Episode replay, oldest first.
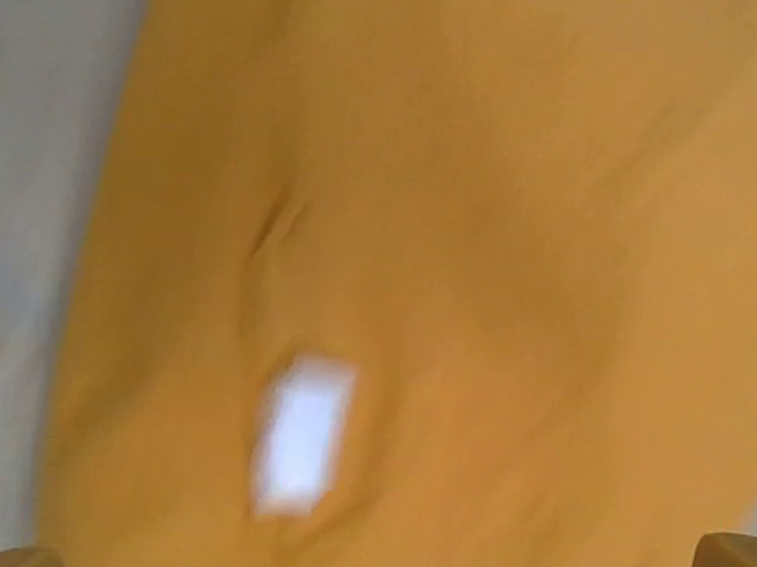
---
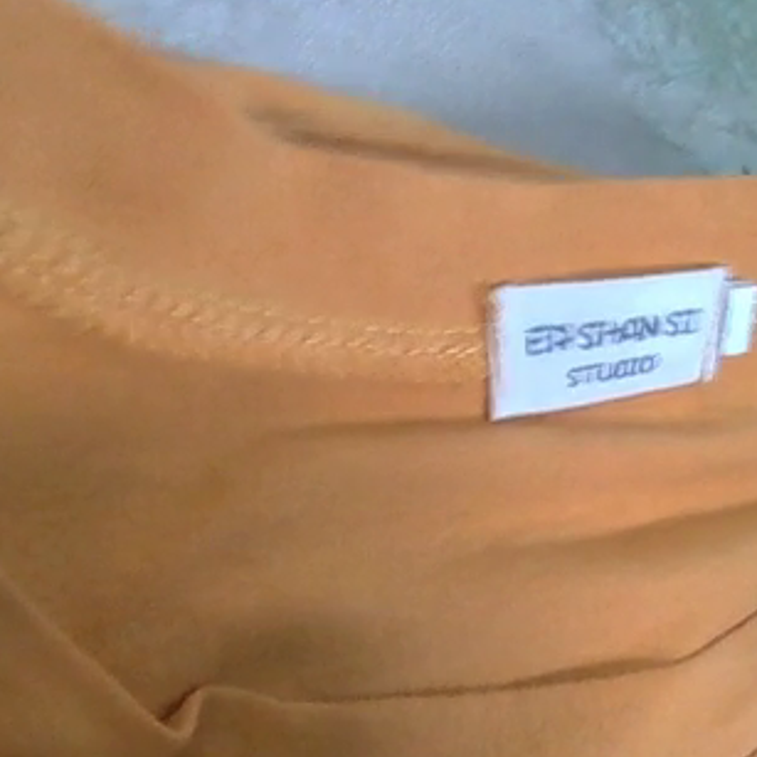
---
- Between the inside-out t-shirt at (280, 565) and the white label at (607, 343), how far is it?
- Roughly 5.6cm
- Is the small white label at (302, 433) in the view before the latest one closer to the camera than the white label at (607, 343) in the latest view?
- No
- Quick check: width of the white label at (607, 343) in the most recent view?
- Roughly 1.7cm
